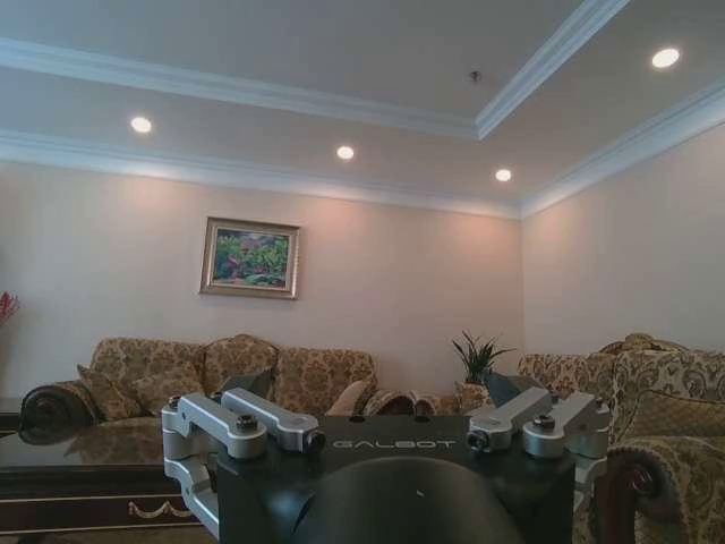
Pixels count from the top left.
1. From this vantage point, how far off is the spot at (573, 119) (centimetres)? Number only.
283
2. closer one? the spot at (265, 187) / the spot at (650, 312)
spot at (650, 312)
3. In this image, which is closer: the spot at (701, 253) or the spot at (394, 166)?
spot at (701, 253)
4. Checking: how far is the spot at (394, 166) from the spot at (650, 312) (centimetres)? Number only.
208
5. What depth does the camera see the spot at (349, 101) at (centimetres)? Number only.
289
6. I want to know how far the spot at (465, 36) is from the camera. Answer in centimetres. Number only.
228
